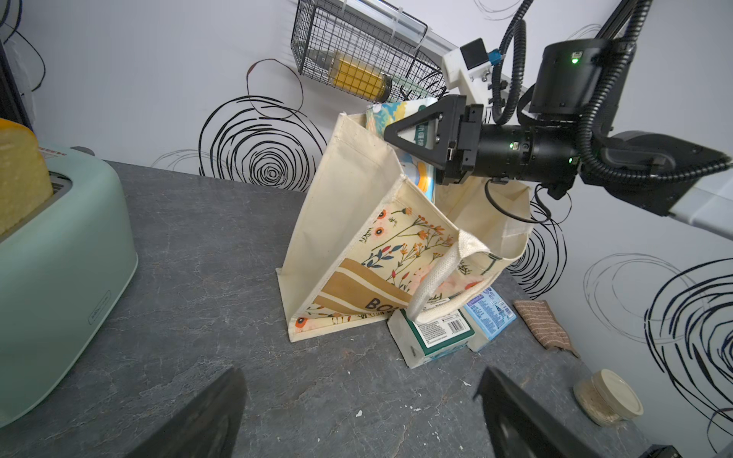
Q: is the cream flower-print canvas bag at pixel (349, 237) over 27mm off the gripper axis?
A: Yes
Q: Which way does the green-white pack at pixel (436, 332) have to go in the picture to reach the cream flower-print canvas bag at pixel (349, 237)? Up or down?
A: Up
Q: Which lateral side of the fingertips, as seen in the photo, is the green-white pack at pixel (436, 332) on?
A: Right
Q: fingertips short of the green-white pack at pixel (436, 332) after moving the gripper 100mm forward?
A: Yes
